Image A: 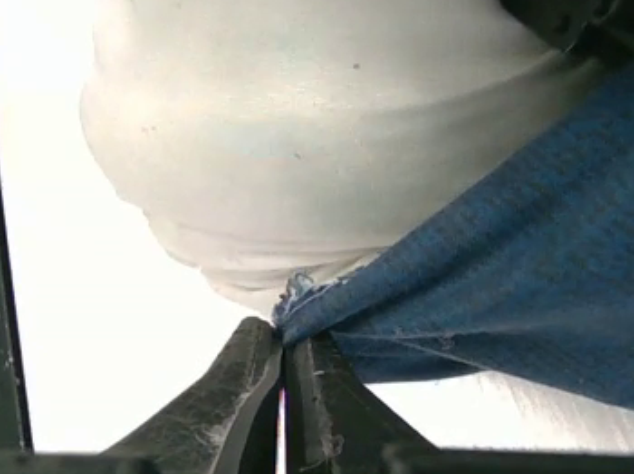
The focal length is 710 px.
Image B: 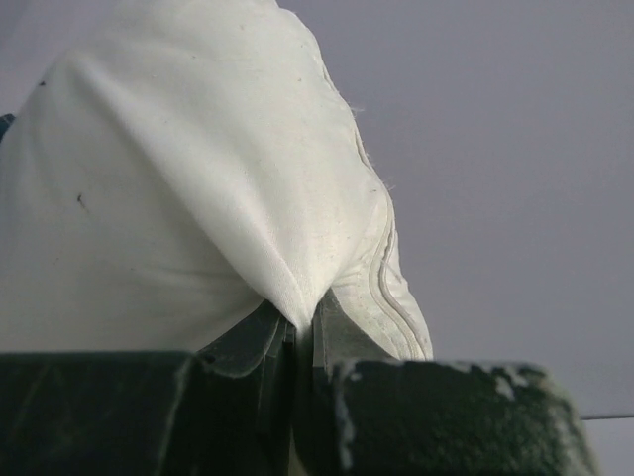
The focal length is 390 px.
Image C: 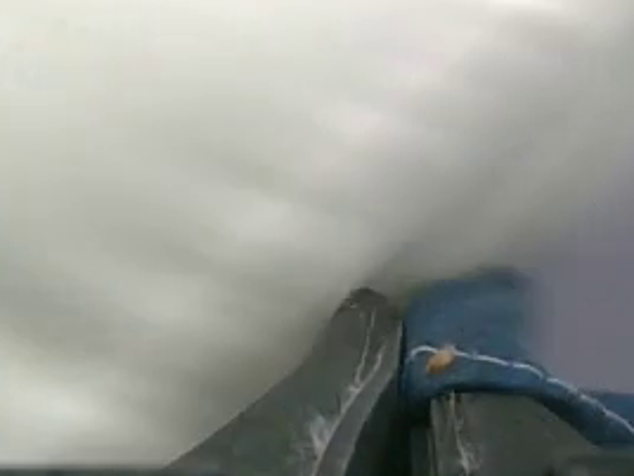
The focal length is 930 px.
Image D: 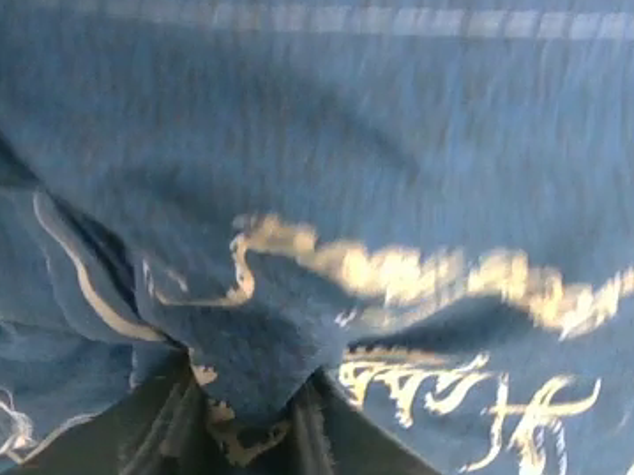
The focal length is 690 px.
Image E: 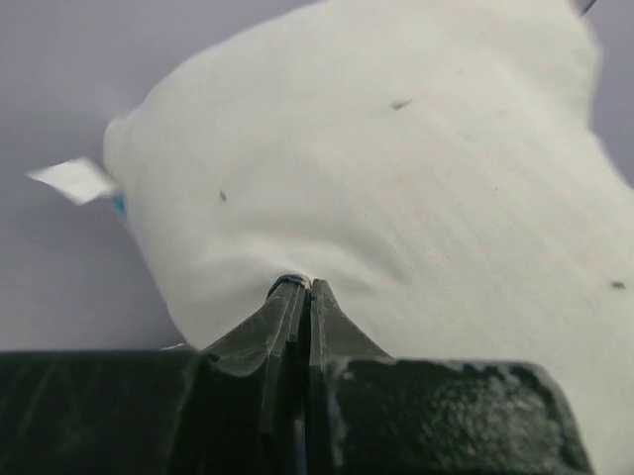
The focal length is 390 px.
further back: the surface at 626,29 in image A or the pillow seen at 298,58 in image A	pillow seen at 298,58 in image A
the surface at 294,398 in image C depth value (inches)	3.8
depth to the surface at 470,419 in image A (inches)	11.6
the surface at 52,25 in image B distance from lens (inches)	14.7
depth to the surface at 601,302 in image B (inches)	26.9
